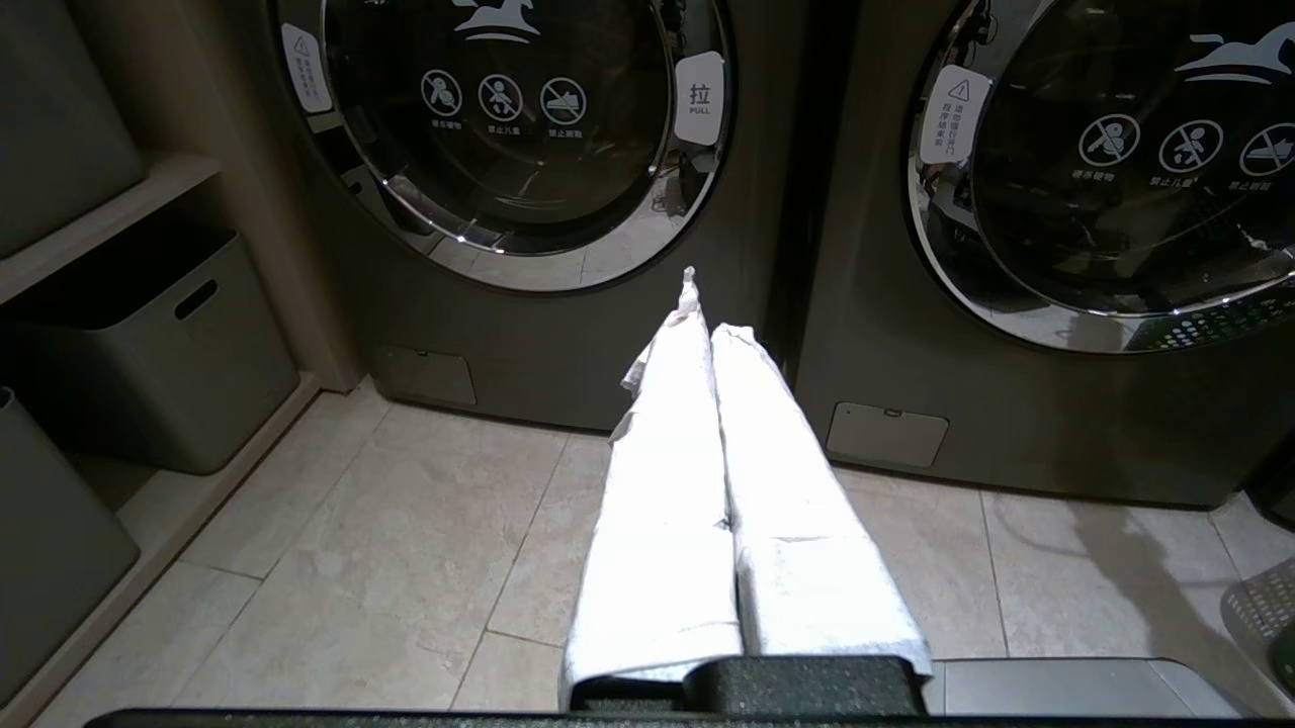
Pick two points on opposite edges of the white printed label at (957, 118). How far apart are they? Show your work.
Actual size ≈ 5.5 cm
Edges: (926, 109), (976, 124)
Size in pixels = √((976 − 926)² + (124 − 109)²) = 52 px
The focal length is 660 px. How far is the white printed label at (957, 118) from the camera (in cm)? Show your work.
Distance from the camera = focal length × actual size / size in pixels = 660 × 5.5 / 52 = 69.8 cm
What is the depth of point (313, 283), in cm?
104.7
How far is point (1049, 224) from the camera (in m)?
0.740
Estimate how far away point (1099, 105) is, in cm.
65.7
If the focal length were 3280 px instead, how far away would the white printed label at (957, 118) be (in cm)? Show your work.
Distance from the camera = focal length × actual size / size in pixels = 3280 × 5.5 / 52 = 346.9 cm
